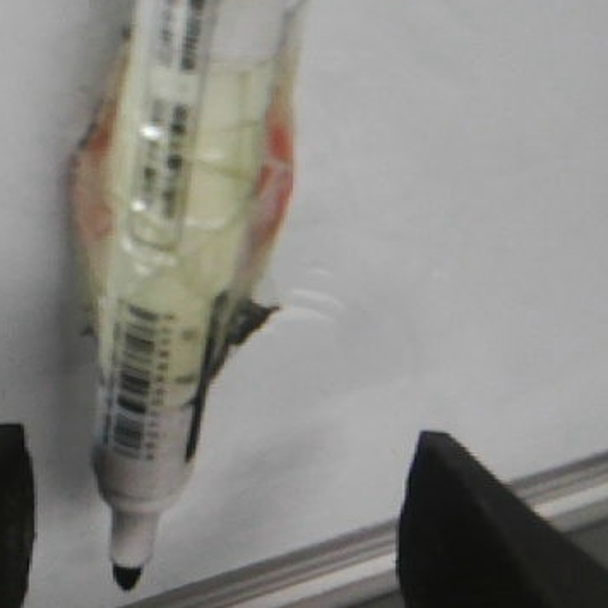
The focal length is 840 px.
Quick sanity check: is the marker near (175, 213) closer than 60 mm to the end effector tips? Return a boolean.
True
